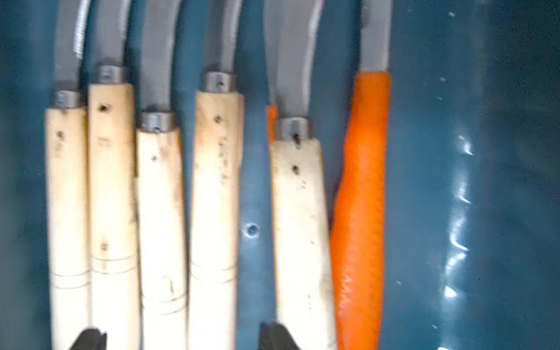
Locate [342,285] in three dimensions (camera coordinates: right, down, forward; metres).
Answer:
(0.026, 0.047, 0.214)

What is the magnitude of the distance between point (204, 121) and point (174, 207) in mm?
42

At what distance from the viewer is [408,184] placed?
22.5 cm

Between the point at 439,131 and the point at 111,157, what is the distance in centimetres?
15.8

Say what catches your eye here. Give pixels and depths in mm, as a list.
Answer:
- teal storage box [545,72]: 186 mm

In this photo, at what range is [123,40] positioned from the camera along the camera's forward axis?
17.7 cm

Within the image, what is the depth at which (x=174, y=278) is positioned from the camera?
199 mm

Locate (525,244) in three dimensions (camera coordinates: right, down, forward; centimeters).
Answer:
(9.9, 2.5, 20.7)

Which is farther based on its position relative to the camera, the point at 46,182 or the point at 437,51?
the point at 437,51

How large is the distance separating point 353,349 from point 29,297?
159mm

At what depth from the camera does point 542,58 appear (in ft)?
0.610

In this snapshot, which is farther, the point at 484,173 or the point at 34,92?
the point at 484,173

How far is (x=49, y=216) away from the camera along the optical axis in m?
0.186

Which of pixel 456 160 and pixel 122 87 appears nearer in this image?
pixel 122 87

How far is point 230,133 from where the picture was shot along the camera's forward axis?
183mm

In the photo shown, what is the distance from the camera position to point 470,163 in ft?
0.725

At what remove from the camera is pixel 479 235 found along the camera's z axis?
8.92 inches
